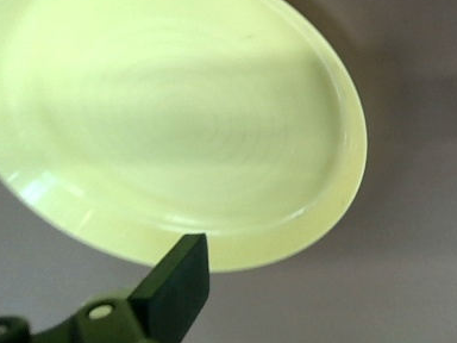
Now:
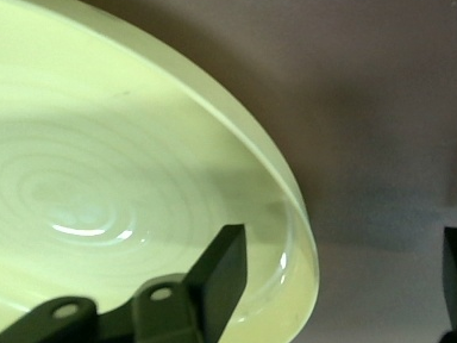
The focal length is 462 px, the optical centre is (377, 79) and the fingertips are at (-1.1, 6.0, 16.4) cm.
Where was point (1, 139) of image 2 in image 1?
[156, 70]
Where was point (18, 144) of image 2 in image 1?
[166, 74]
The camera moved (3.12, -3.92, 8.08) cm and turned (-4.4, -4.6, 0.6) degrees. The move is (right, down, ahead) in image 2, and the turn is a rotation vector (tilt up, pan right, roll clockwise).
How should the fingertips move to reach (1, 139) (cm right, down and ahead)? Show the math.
In image 1: (156, 70)
Lens distortion: small
Without the rotation = (156, 70) rotated by (4.4, 4.6, -0.6) degrees = (199, 37)
Disparity in x = 199 - 1 = 198 px
Pixels from centre = 199 - 377 = -178 px
Depth = (focal length * move right - pixels from centre * move ahead) / disparity = (462 * 3.12 - (-178) * 8.08) / 198 = (1441.44 - (-1438.24)) / 198 = 2879.68 / 198 = 14.5 cm
Right of the camera: about -12.0 cm
Down from the camera: about 1.9 cm
From the fingertips = (right, down, depth) - fingertips = (-12.0, 1.9, 14.5) - (-1.1, 6.0, 16.4) = (-10.9, -4.1, -1.9) cm
Is that point where the fingertips would close? no
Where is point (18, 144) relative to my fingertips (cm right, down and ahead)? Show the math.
In image 1: (166, 74)
Lens distortion: small
Without the rotation = (166, 74) rotated by (4.4, 4.6, -0.6) degrees = (208, 41)
Disparity in x = 208 - 18 = 190 px
Pixels from centre = 208 - 377 = -169 px
Depth = (focal length * move right - pixels from centre * move ahead) / disparity = (462 * 3.12 - (-169) * 8.08) / 190 = (1441.44 - (-1365.52)) / 190 = 2806.96 / 190 = 14.8 cm
Right of the camera: about -11.7 cm
Down from the camera: about 2.1 cm
From the fingertips = (right, down, depth) - fingertips = (-11.7, 2.1, 14.8) - (-1.1, 6.0, 16.4) = (-10.6, -3.9, -1.6) cm
Is that point where the fingertips would close? no
